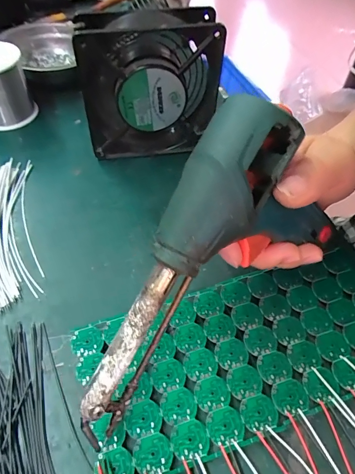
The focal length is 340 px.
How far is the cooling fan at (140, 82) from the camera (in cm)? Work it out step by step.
Endpoints: (72, 43), (225, 43)
Physical span ≈ 14.3 cm
Apparent span = 225 − 72 = 153 px
Distance = focal length × physical span / apparent span = 340 × 14.3 / 153 = 31.8 cm
